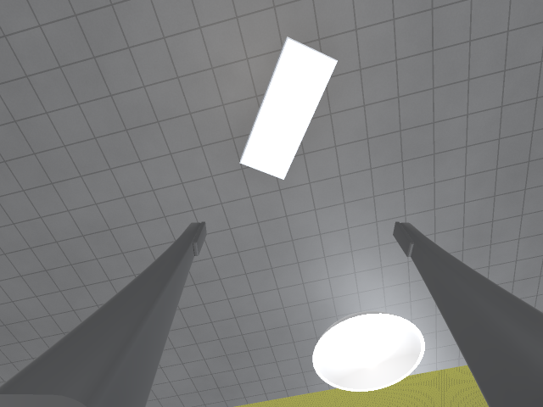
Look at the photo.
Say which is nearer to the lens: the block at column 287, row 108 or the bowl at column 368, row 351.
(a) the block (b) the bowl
(a) the block
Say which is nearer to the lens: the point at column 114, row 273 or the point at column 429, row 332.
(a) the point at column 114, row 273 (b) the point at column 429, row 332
(a) the point at column 114, row 273
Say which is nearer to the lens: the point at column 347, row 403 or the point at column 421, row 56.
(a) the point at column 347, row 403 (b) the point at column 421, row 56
(b) the point at column 421, row 56
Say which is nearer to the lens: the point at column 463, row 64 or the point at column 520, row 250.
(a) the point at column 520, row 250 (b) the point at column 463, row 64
(b) the point at column 463, row 64
